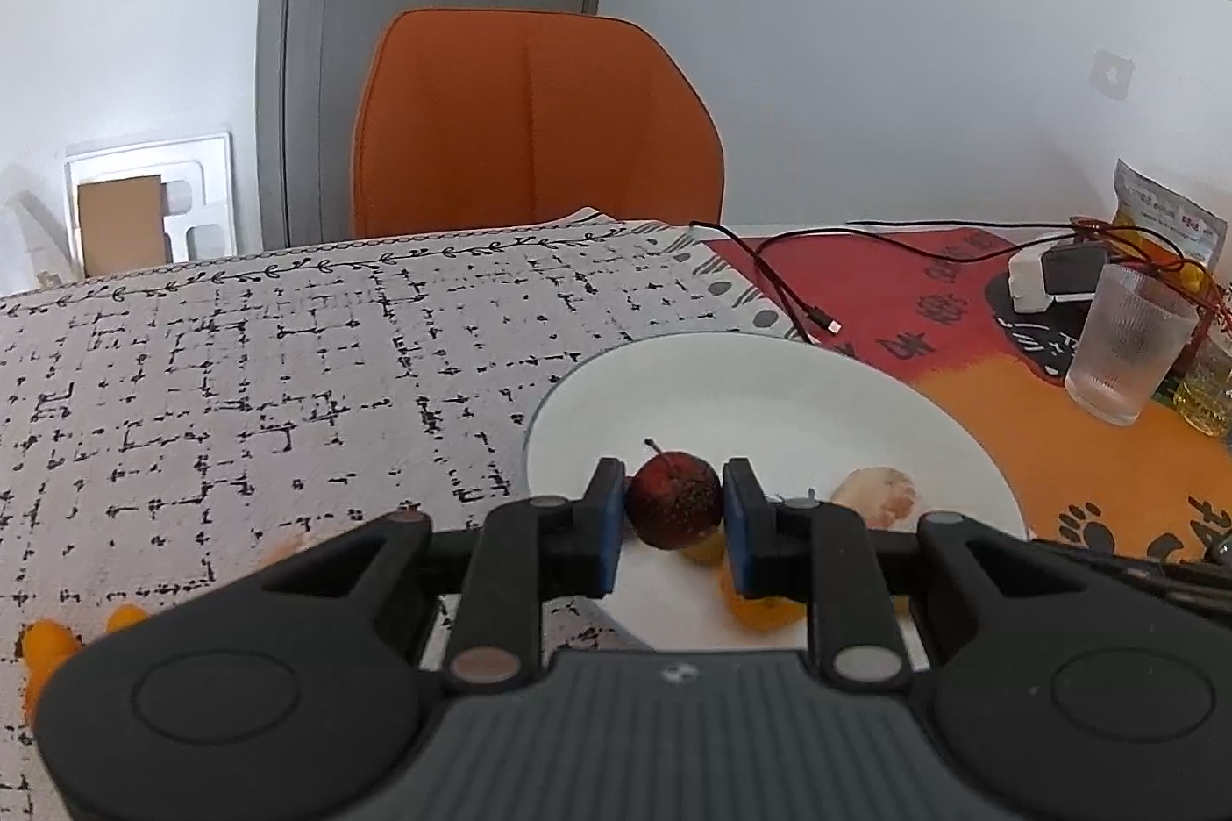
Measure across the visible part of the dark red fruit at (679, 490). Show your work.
Physical size ≈ 2.1 cm
Opposite edges: (655, 547), (694, 456)
Size in pixels = √((694 - 655)² + (547 - 456)²) = 99 px
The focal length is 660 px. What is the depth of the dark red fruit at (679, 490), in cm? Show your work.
Distance = focal length · physical size / size in pixels = 660 · 2.1 / 99 = 14.0 cm
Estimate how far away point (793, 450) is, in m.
0.303
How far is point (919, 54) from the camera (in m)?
0.860
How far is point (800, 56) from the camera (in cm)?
106.3
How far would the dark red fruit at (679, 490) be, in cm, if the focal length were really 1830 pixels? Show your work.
Distance = focal length · physical size / size in pixels = 1830 · 2.1 / 99 = 38.8 cm
